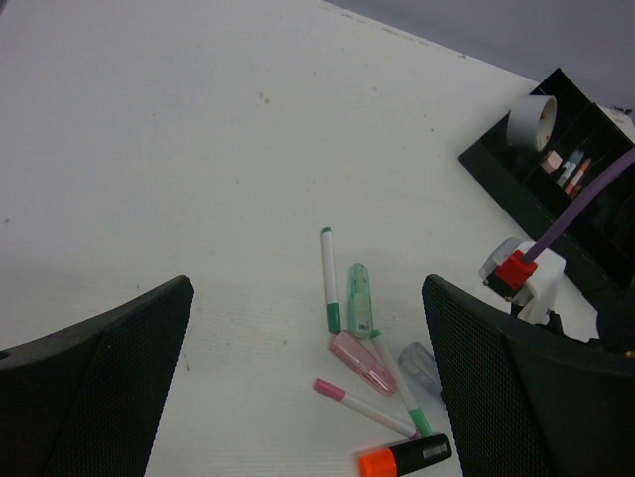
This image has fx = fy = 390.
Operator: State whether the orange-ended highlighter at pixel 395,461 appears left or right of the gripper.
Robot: Going by the photo, right.
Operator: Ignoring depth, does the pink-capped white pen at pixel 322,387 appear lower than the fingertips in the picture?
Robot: Yes.
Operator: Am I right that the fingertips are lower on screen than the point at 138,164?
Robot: Yes.
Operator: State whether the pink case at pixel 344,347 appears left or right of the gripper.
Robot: Going by the photo, right.
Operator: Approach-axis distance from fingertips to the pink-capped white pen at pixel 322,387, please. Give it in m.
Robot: That'd be 0.068 m.
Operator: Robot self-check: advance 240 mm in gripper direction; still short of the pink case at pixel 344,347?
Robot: No
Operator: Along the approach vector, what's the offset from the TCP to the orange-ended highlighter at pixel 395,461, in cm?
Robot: Something like 0.8 cm.
